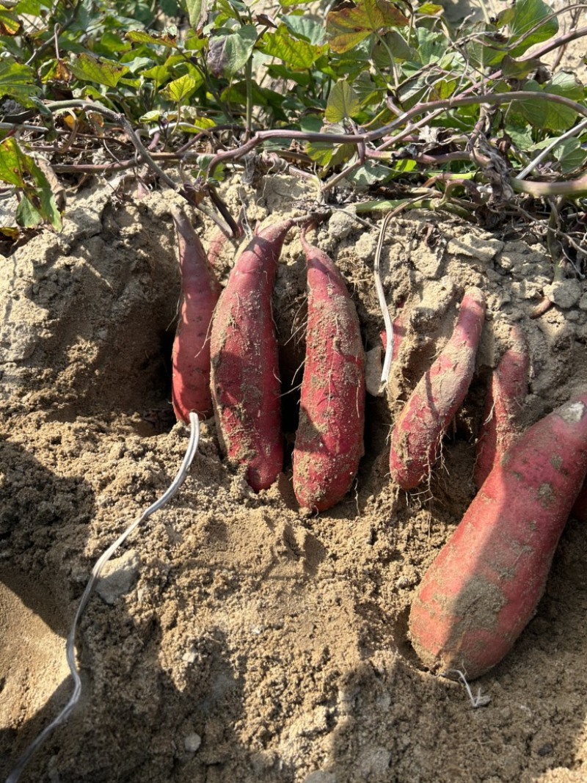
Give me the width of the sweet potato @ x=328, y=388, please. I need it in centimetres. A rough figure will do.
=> Approx. 5 cm
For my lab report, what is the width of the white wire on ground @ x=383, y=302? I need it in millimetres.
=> Approx. 5 mm
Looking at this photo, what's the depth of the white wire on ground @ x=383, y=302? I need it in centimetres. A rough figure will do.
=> Approx. 75 cm
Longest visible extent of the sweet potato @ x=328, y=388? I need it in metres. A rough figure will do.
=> Approx. 0.20 m
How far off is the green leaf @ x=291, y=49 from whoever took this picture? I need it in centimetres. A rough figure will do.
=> Approx. 85 cm
